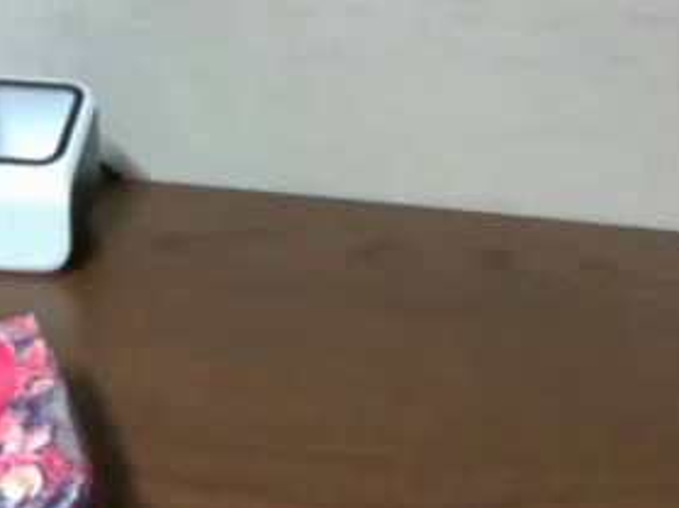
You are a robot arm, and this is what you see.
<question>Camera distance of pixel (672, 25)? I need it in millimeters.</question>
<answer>561 mm</answer>
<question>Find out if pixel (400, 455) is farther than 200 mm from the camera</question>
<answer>yes</answer>
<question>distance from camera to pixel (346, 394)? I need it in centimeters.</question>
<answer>40.0 cm</answer>
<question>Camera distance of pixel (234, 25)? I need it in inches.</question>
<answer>22.5 in</answer>
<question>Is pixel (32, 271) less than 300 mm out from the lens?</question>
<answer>no</answer>
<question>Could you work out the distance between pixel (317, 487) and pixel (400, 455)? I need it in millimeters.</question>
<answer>46 mm</answer>
